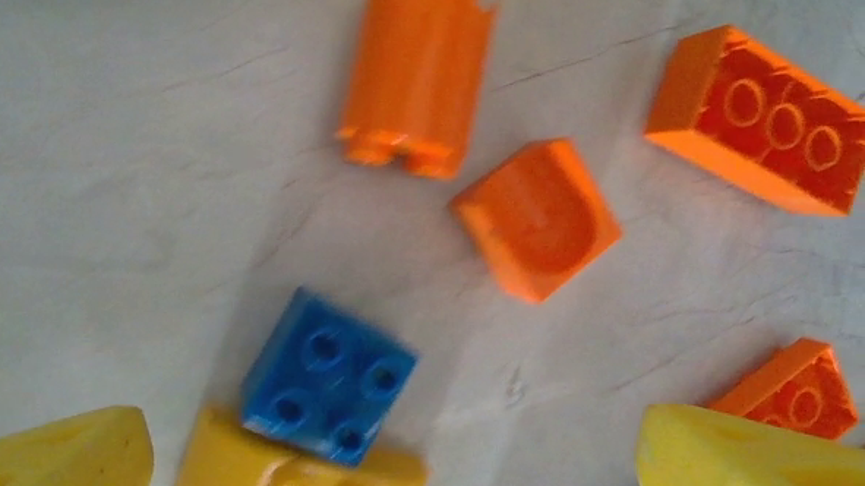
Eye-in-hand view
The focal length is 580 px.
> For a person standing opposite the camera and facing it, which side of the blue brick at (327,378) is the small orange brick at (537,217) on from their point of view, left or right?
left
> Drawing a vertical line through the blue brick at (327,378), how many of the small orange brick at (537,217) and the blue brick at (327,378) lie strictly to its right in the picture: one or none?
one
